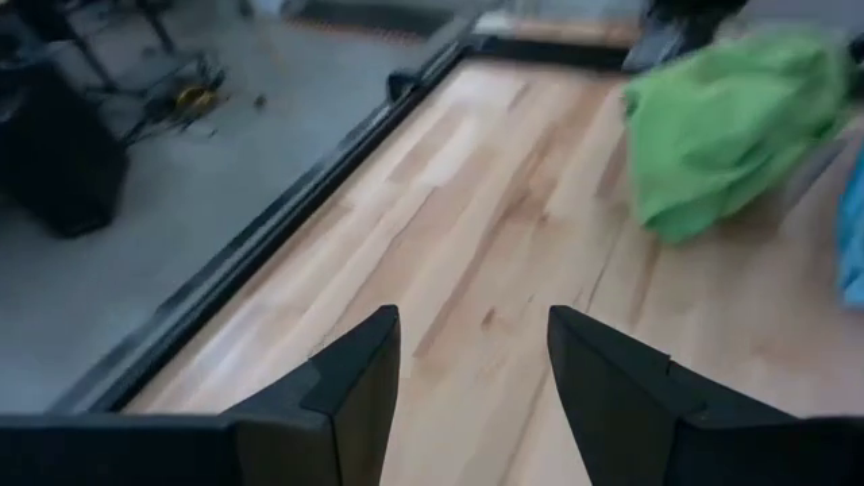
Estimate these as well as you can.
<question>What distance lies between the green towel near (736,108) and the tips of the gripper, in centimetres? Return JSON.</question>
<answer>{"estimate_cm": 39}</answer>
